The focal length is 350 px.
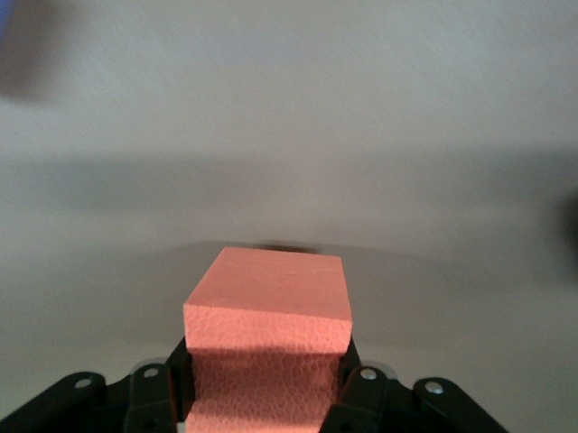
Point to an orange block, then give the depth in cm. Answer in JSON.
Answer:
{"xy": [266, 298], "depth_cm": 12.9}

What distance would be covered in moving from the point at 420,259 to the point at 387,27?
4.91 inches

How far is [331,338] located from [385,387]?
0.023 m

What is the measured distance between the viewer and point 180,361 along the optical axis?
0.408ft

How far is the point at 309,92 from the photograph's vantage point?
17.8 centimetres

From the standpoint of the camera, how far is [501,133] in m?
0.181

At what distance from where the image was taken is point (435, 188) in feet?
0.626

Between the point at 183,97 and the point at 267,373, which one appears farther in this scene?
the point at 183,97

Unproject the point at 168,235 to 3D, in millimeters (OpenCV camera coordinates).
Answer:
(-72, 9, 203)

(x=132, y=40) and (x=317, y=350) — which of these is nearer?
(x=317, y=350)

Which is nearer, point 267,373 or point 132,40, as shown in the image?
point 267,373

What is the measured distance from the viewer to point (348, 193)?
19.3 cm

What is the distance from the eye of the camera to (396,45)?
0.560ft

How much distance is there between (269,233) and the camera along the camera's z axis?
0.201 meters

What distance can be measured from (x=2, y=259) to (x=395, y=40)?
0.256 m

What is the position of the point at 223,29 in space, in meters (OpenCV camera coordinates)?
(-0.034, -0.094, 0.171)

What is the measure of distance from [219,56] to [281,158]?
59mm

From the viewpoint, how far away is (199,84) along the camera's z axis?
0.178 m
